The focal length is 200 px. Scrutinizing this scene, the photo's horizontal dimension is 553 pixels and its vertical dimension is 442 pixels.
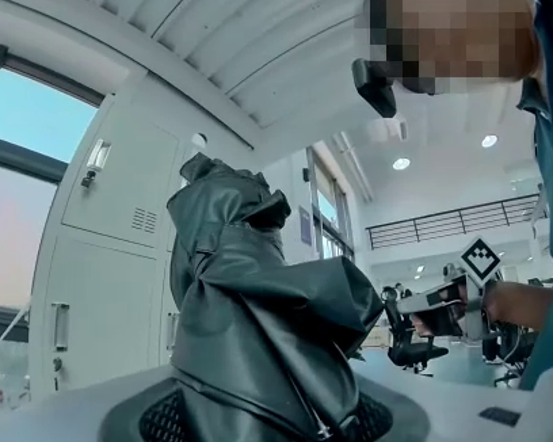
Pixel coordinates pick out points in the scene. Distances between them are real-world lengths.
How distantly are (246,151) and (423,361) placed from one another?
288.4 centimetres

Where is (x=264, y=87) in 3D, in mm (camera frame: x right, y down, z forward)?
(-90, -1227, 1760)

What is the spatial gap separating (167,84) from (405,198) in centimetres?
690.2

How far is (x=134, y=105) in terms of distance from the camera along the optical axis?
3.717ft

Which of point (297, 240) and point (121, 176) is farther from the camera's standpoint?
point (297, 240)

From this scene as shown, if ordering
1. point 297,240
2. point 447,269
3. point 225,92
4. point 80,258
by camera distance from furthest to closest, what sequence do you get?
point 297,240, point 225,92, point 80,258, point 447,269

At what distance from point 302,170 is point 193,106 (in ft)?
6.645

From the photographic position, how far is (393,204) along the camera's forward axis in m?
6.363

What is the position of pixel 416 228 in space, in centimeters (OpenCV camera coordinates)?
(431.5, 9.5, 571.0)

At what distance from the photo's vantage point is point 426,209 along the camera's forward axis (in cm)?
566.6

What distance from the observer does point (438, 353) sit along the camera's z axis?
4.899 feet

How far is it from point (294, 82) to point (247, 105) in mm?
501

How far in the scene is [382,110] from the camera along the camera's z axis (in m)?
0.277

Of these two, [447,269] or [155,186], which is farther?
[155,186]

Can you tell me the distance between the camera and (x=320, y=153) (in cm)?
548.3

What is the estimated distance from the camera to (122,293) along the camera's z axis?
43.1 cm

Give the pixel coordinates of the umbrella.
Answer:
[260, 319]

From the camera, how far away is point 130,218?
0.513m
